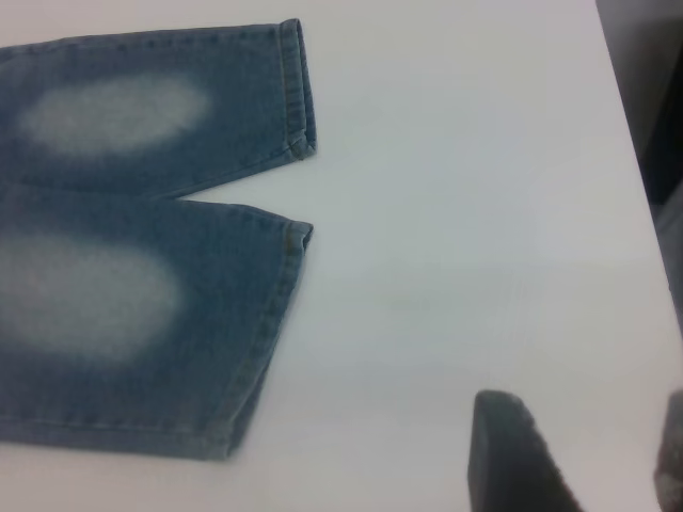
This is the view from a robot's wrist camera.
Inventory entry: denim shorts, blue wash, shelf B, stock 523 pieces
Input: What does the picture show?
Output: Blue denim legwear with faded patches lies on a white surface near a dark gripper.
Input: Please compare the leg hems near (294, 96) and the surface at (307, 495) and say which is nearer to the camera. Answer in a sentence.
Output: The nearer one is the surface at (307, 495).
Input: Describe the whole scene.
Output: A pair of faded blue denim shorts or pants lies flat on a white surface, with the leg ends pointing right. Two dark gripper fingers show at the bottom right. Beyond the right edge of the surface there is a dark grey area.
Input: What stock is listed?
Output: 523 pieces
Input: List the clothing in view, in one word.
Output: Denim
